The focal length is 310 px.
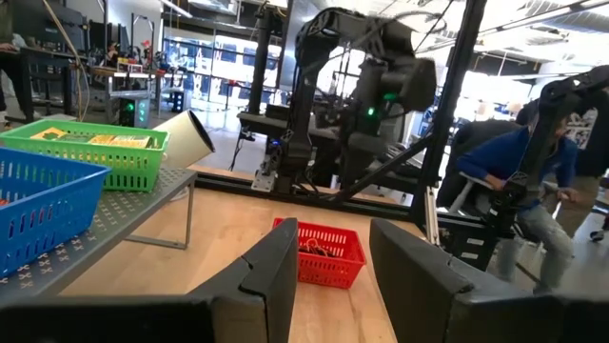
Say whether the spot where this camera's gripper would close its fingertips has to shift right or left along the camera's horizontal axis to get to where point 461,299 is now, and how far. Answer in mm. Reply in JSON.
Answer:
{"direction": "right", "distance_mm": 18}

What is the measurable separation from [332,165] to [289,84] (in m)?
0.330

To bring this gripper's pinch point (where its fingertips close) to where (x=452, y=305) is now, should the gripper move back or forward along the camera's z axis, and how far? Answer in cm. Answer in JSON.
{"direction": "back", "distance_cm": 5.2}

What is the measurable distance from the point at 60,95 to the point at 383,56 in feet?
15.075

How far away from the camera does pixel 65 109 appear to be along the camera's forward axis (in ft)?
12.265

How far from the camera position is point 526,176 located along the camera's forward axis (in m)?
0.789

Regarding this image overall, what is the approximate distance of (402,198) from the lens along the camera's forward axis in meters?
1.032

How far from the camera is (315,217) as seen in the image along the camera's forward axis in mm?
746

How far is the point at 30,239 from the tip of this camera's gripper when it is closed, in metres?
0.229

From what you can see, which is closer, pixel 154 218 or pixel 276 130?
pixel 154 218

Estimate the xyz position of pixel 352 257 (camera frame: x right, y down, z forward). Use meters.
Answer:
(0.080, 0.146, 0.541)

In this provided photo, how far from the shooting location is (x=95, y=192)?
0.266m

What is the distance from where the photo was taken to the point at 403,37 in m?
0.484

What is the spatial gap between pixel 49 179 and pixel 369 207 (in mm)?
695

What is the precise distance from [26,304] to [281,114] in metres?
1.238

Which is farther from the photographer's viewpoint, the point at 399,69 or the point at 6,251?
the point at 399,69

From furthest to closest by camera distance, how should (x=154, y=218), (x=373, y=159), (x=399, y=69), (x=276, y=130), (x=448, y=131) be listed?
(x=276, y=130) > (x=448, y=131) > (x=154, y=218) > (x=373, y=159) > (x=399, y=69)

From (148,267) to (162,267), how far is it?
0.018m

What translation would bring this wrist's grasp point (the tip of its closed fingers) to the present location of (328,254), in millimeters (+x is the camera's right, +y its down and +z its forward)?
(29, 125, 446)

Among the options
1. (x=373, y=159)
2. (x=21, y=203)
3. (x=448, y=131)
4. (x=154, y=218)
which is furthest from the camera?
(x=448, y=131)

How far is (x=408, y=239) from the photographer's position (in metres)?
0.086

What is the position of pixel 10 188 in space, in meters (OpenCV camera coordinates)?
(-0.273, 0.012, 0.281)

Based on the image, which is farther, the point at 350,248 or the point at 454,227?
the point at 454,227

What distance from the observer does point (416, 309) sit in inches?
2.84

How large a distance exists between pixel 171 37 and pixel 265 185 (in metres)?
4.480

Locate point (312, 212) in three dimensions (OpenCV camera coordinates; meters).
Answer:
(0.013, 0.095, 0.769)

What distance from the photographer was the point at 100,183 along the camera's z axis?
0.269 m
